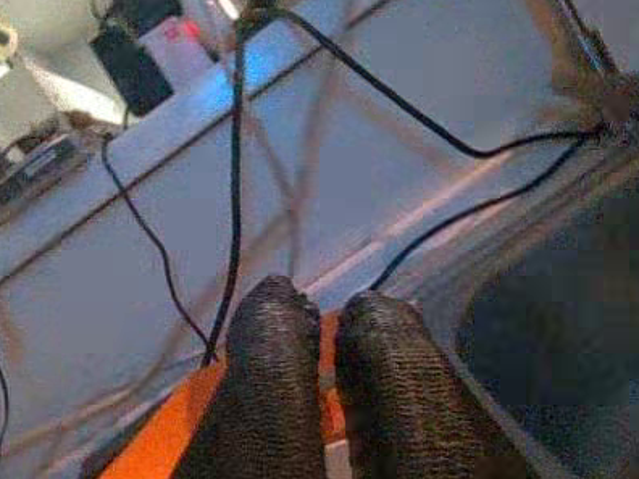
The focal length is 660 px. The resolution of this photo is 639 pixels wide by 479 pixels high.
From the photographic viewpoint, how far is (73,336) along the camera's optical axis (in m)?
0.539

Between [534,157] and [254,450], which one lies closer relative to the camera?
[254,450]

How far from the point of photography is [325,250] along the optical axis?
0.553m

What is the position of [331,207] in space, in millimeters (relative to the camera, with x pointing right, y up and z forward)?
(10, 26, 550)

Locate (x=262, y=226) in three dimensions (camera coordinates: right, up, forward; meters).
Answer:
(-0.048, 0.010, 0.541)

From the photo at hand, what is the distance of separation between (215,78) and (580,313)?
0.317 metres

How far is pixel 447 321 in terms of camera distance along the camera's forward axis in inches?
17.01

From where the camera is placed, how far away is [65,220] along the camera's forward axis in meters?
0.508

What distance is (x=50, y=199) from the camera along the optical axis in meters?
0.501

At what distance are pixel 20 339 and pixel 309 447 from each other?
21.32 inches

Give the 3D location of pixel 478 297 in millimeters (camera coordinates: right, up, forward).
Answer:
(106, -40, 446)

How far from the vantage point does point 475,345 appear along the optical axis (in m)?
0.413

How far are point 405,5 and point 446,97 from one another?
7.8cm

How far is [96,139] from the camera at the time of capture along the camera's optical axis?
1.644ft

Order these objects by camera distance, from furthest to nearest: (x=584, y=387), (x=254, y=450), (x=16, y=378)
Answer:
1. (x=16, y=378)
2. (x=584, y=387)
3. (x=254, y=450)

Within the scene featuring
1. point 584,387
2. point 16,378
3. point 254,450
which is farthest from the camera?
point 16,378

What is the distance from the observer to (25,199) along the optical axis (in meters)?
0.482

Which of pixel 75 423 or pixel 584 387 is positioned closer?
pixel 584 387

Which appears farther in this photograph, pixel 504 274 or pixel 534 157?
pixel 534 157

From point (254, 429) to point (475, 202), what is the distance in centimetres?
50.4

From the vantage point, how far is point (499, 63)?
0.539 meters

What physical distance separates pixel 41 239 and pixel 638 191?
0.449 m

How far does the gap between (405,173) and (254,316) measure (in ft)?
1.565
